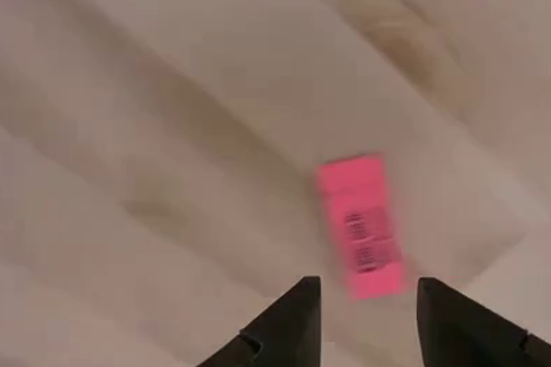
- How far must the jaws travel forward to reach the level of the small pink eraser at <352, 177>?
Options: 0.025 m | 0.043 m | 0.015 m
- 0.043 m
